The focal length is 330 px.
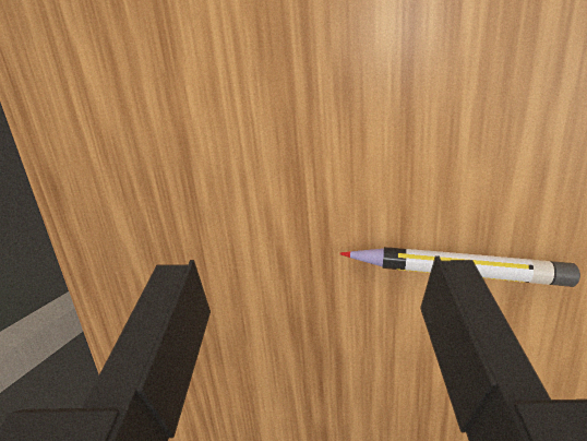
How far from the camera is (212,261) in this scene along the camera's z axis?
0.208 m

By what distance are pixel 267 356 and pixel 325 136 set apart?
0.148 metres

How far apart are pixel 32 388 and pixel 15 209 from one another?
94.3 cm

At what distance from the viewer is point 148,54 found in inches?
6.91

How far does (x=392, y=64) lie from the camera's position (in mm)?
146

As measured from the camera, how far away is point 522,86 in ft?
0.441

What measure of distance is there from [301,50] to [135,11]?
86 millimetres

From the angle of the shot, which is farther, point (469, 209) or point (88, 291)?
point (88, 291)

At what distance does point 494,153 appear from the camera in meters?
0.145

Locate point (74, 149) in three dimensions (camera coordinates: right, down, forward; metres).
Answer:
(-0.130, -0.042, 0.208)

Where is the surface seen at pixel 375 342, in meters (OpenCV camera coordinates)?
(0.050, 0.074, 0.196)

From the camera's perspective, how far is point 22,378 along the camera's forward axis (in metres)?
1.634

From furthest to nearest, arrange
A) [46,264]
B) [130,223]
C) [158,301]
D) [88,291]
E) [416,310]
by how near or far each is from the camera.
[46,264] > [88,291] > [130,223] > [416,310] > [158,301]

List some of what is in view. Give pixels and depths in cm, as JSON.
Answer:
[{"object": "marker", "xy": [483, 263], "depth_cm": 15.3}]

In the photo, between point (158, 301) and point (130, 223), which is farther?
point (130, 223)

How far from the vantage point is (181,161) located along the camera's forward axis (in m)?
0.191

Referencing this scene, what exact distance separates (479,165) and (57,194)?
0.818 ft

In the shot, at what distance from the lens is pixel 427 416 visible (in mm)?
204
